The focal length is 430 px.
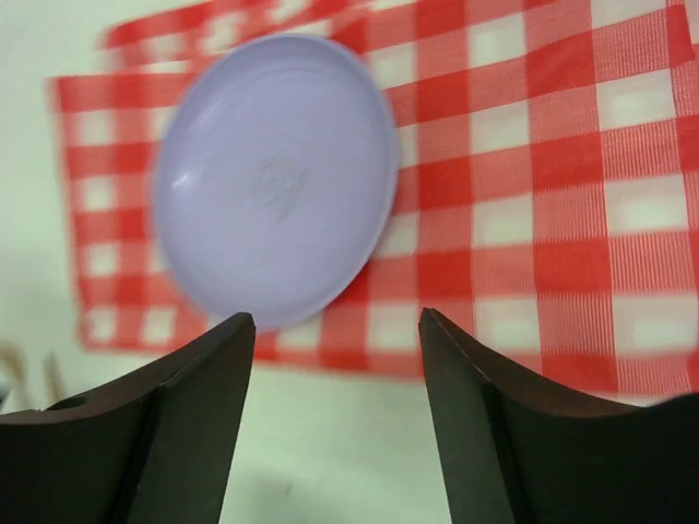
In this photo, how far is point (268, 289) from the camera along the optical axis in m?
0.301

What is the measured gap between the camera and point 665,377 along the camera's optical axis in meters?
0.200

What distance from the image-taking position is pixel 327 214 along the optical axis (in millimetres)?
288

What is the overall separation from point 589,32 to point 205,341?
24.5 cm

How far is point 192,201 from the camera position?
1.092ft

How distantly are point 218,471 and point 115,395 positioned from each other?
44 millimetres

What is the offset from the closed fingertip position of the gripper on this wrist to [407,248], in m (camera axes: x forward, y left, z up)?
(0.109, -0.039, 0.029)

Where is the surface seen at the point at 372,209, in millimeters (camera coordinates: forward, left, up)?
(269, -13, 35)

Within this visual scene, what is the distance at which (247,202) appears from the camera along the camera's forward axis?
0.317 m

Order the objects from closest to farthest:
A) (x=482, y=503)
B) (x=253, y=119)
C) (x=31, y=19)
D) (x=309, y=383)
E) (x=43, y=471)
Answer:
(x=43, y=471) < (x=482, y=503) < (x=309, y=383) < (x=253, y=119) < (x=31, y=19)

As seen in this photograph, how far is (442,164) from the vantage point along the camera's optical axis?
0.255 meters

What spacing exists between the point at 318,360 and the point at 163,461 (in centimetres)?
19.8

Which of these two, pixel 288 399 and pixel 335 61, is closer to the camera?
pixel 335 61

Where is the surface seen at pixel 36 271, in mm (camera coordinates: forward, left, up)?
(441, 326, -6)

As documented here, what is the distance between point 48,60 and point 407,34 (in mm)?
410

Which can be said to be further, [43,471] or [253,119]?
[253,119]

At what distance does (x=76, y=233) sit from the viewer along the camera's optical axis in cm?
36.7

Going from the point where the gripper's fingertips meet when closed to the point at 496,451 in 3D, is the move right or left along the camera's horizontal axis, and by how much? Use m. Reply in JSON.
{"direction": "right", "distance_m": 0.030}

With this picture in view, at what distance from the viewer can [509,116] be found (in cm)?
24.0

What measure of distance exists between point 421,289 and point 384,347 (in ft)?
0.131

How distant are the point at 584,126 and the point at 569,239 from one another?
61mm

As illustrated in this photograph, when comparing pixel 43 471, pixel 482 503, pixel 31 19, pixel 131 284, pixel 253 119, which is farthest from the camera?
pixel 31 19

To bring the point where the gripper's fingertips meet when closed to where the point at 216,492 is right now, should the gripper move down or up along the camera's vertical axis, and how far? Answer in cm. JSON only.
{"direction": "down", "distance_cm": 3.9}

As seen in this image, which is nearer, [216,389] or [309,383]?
[216,389]

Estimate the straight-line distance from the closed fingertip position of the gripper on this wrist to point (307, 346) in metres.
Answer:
0.133

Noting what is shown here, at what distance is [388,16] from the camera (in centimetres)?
28.1

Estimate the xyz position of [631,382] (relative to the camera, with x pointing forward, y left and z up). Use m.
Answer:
(0.204, -0.134, -0.056)
